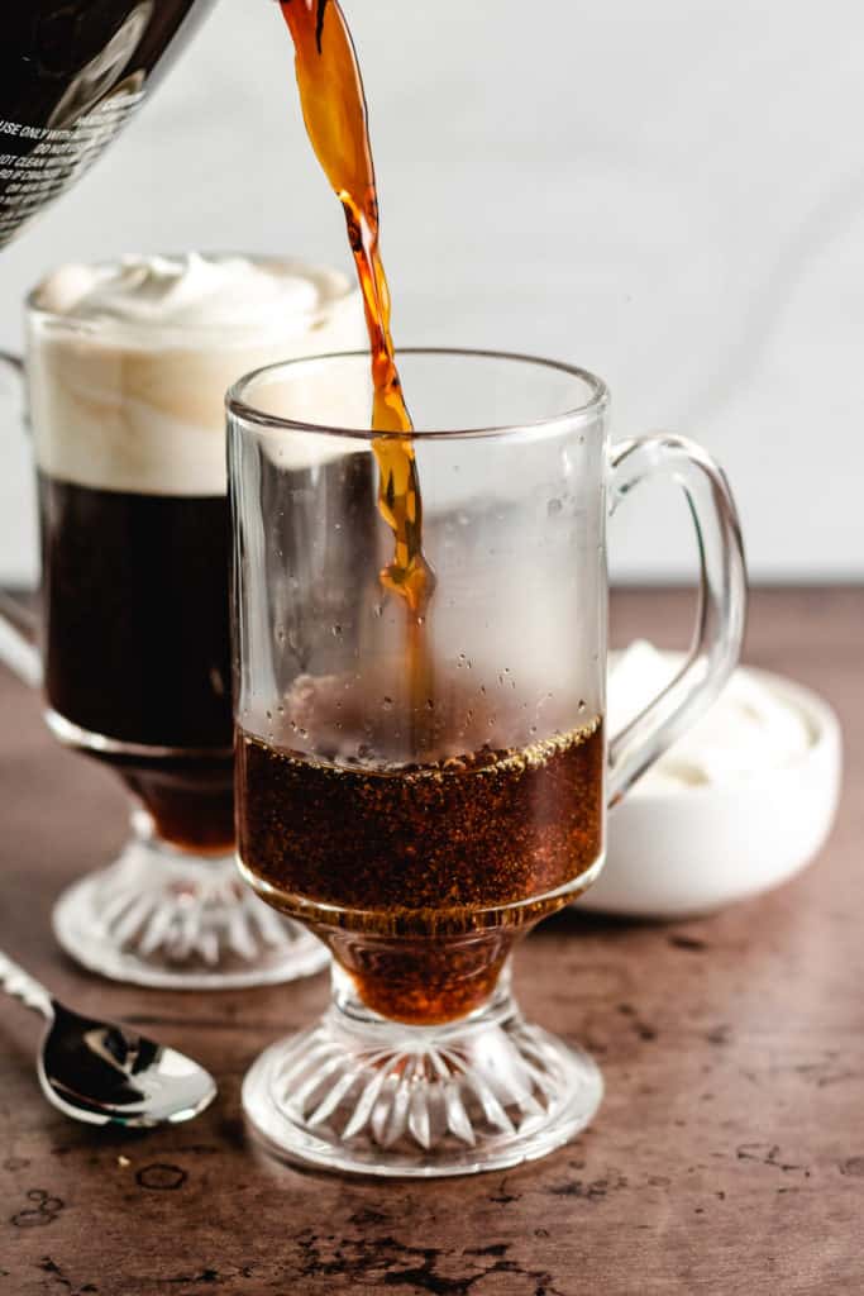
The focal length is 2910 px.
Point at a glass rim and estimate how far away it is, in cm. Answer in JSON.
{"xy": [423, 434], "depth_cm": 51.5}
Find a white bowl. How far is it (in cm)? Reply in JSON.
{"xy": [724, 828], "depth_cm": 63.1}
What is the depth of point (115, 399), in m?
0.597
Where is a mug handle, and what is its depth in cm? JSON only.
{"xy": [710, 601], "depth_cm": 57.4}
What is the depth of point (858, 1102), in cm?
57.0
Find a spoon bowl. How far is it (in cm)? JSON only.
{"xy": [118, 1075], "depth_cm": 57.2}
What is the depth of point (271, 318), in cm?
60.2
